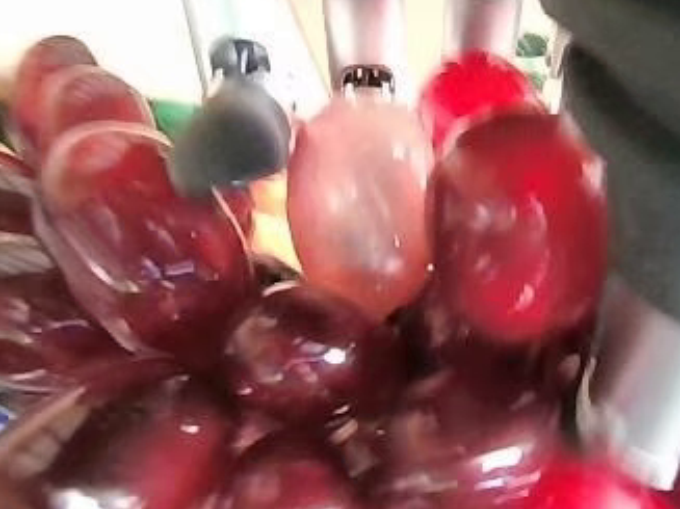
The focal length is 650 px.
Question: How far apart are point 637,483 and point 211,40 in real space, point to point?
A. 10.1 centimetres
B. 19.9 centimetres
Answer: A. 10.1 centimetres

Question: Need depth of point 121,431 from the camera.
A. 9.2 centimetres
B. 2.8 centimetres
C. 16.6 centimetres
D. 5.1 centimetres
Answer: A. 9.2 centimetres

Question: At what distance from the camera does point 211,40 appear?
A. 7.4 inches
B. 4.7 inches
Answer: B. 4.7 inches

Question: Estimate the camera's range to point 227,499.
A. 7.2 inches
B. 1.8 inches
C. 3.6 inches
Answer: C. 3.6 inches

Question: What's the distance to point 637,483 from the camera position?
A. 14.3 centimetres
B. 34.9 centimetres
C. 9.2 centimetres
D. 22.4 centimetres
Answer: C. 9.2 centimetres

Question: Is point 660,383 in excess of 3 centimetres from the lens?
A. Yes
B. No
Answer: A. Yes

